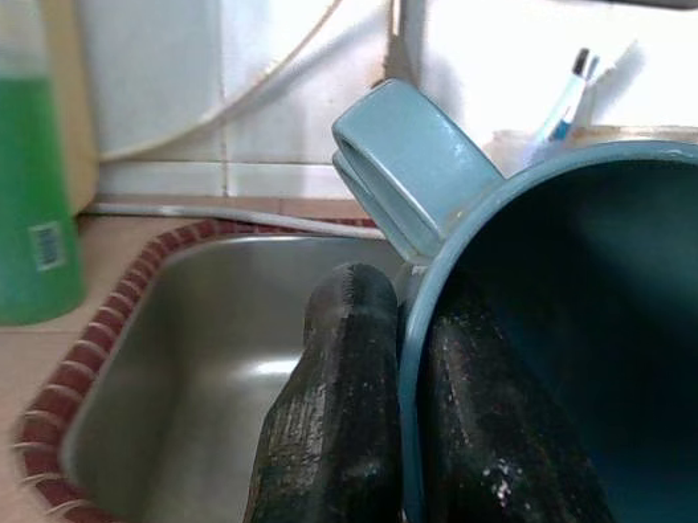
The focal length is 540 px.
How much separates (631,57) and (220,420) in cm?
53.6

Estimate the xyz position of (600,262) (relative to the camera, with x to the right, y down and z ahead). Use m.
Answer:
(0.058, 0.000, 0.123)

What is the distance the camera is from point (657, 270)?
0.373ft

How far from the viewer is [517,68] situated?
0.53 m

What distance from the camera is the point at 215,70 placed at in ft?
1.65

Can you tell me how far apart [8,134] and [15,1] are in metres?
0.07

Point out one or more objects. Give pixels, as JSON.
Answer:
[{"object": "mug", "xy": [605, 375]}]

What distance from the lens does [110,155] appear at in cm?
51.5

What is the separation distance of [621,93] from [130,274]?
1.670ft

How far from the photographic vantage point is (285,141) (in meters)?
0.54

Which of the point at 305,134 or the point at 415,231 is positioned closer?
the point at 415,231

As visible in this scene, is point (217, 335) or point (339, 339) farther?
point (217, 335)

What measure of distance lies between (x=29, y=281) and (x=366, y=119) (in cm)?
27.2

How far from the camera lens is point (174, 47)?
1.609 feet

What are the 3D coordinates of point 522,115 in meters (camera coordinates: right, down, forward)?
(0.181, -0.152, 0.549)

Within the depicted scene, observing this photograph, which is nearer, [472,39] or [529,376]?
[529,376]

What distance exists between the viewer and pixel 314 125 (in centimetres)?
53.2

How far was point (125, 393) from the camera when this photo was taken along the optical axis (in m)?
0.32
